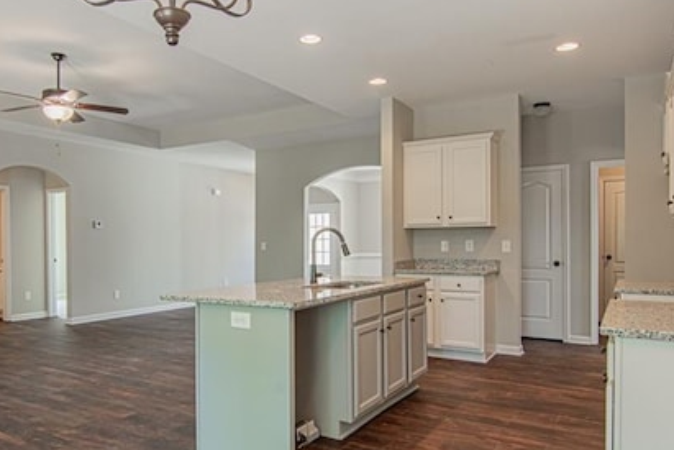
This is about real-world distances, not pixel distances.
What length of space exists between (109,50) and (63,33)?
450 mm

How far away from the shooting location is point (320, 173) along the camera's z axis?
7892 mm

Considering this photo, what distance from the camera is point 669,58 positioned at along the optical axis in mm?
4492

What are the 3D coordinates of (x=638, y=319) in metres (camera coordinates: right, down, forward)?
(1.11, 0.35, 2.11)

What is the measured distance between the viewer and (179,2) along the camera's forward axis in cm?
327

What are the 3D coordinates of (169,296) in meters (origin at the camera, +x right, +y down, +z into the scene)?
(-0.90, 0.38, 2.82)

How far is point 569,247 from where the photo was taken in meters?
6.36

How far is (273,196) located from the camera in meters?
8.25

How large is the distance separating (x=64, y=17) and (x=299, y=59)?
1716mm

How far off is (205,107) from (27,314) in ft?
14.9

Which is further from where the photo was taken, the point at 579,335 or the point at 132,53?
the point at 579,335

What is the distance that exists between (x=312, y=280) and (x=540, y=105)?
3.59 meters

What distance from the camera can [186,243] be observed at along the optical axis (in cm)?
953

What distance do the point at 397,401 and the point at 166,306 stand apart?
643 centimetres

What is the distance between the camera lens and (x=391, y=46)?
4.03 m

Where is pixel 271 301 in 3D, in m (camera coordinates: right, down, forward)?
(-0.33, 0.38, 2.63)

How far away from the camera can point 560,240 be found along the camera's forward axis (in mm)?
6427

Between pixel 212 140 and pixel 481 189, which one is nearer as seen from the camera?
pixel 481 189

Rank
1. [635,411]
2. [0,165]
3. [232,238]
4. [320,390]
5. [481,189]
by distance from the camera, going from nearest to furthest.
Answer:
1. [635,411]
2. [320,390]
3. [481,189]
4. [0,165]
5. [232,238]

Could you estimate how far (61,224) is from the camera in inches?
358

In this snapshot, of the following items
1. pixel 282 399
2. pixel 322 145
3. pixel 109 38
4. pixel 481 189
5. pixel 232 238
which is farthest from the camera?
pixel 232 238

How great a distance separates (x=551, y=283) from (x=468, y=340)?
68.0 inches
